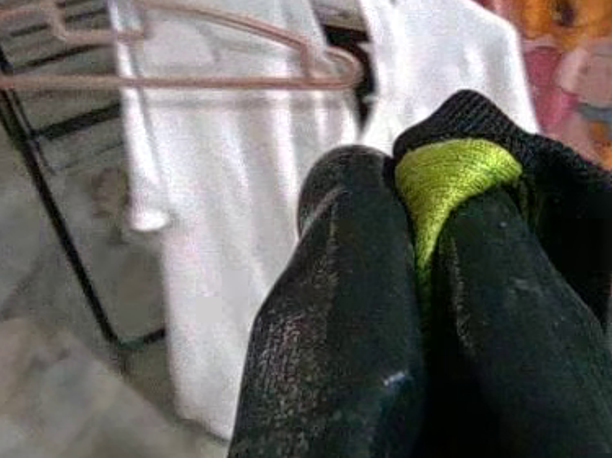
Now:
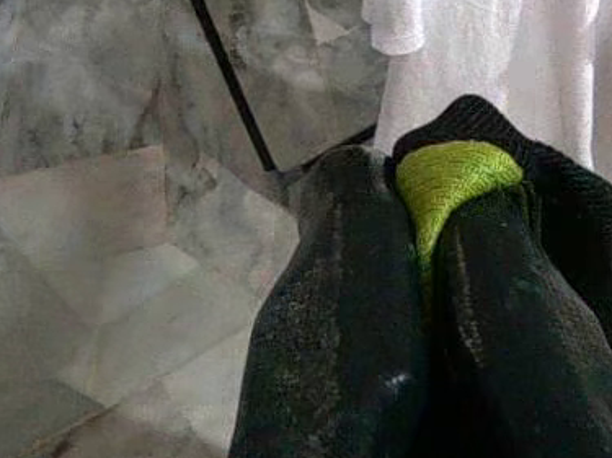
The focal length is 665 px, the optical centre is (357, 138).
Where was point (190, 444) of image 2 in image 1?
out of view
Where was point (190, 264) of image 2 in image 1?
[17, 438]
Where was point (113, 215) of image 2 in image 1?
out of view
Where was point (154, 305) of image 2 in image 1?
out of view
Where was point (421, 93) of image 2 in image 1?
[183, 267]
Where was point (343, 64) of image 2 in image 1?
hidden
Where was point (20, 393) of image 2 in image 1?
out of view
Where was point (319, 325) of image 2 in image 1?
on the gripper
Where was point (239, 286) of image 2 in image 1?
out of view
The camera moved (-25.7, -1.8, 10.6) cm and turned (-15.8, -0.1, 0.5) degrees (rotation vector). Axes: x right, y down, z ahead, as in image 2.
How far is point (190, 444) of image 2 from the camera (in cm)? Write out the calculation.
Match in image 1: out of view, so can't triangulate
Depth ≈ 81.7 cm
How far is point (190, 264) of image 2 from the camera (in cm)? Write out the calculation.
Match in image 1: (17, 438)
Lens distortion: small
Corrected for the turn = (17, 438) rotated by (15.8, 0.1, -0.5) degrees = (47, 240)
Disparity in x = 47 − 190 = -143 px
Pixels from centre = 47 − 357 = -310 px
Depth = (focal length × move right − pixels from centre × move ahead) / disparity = (665 × (-25.7) − (-310) × 10.6) / (-143) = (-17090.5 − (-3286)) / (-143) = -13804.5 / (-143) = 96.5 cm
